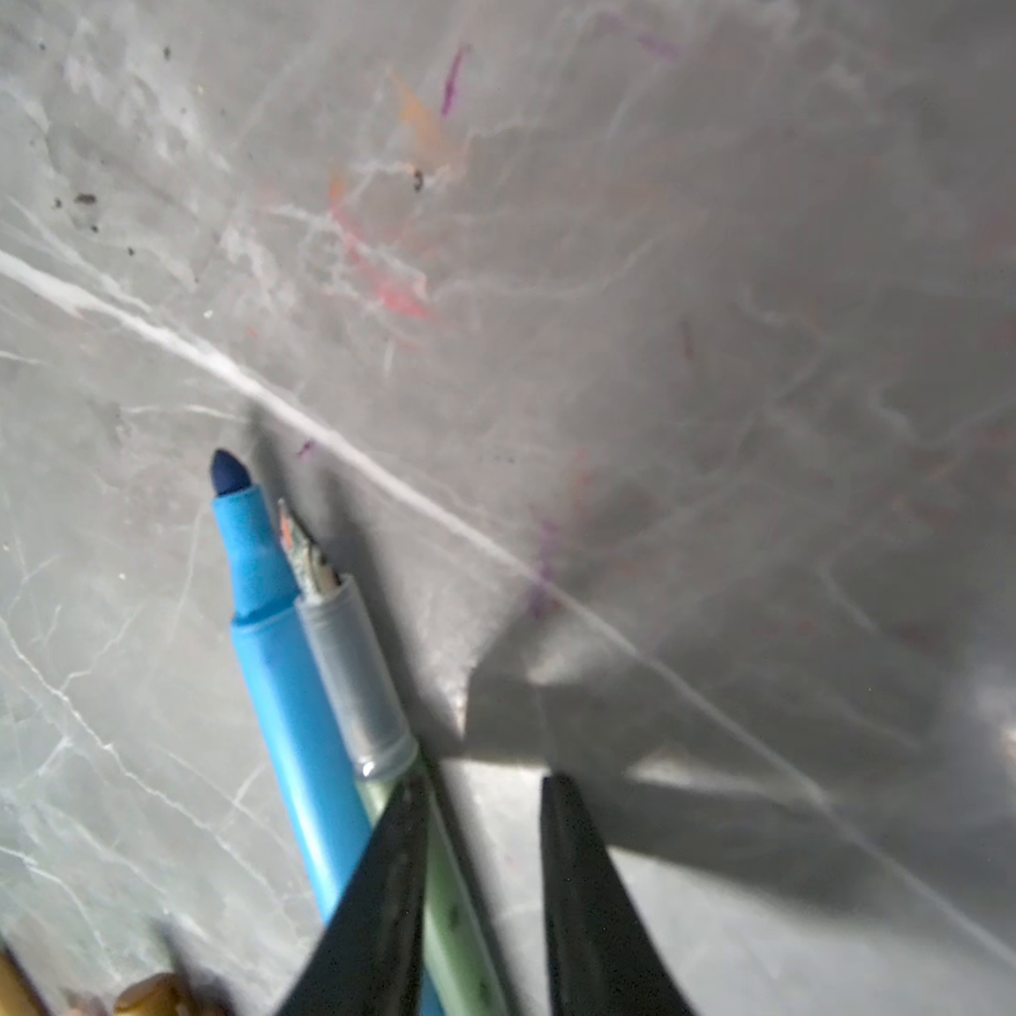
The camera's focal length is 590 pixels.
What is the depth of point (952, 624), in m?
0.067
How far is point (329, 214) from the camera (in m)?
0.087
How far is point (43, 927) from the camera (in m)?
0.213
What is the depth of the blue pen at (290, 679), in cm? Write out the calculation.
Real span ≈ 1.3 cm
Edges: (249, 692), (318, 671)
Apparent span = √((318 - 249)² + (692 - 671)²) = 72 px
Distance from the camera = focal length · real span / apparent span = 590 · 1.3 / 72 = 10.7 cm
